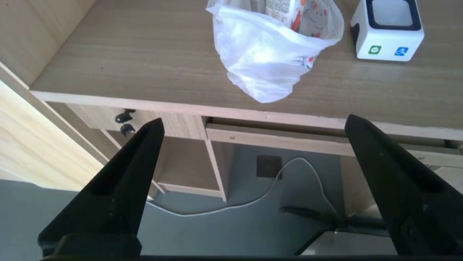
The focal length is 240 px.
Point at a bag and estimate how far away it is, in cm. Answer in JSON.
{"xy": [269, 54], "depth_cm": 35.2}
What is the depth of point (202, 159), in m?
1.024
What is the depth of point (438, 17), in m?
0.525
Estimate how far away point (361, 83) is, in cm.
42.8
